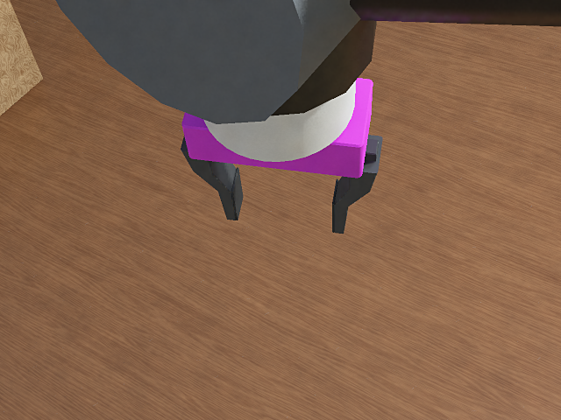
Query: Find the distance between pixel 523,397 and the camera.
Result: The depth of pixel 523,397 is 1.64 metres.
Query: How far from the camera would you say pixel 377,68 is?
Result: The camera is separated from pixel 377,68 by 2.29 metres.
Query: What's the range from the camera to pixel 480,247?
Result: Pixel 480,247 has a depth from the camera of 1.88 metres.
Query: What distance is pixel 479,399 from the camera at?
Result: The distance from the camera to pixel 479,399 is 1.65 metres.
